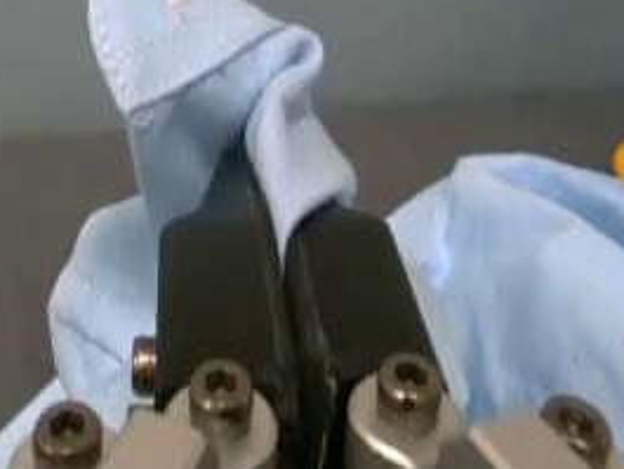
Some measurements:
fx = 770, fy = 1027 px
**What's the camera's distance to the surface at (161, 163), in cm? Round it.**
14 centimetres

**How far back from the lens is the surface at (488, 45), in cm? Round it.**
64 centimetres

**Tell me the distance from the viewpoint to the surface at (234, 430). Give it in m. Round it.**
0.09 metres

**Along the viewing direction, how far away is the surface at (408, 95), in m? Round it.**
0.65 metres

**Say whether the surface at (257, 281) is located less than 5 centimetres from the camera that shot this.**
No

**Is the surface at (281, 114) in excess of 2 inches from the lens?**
Yes

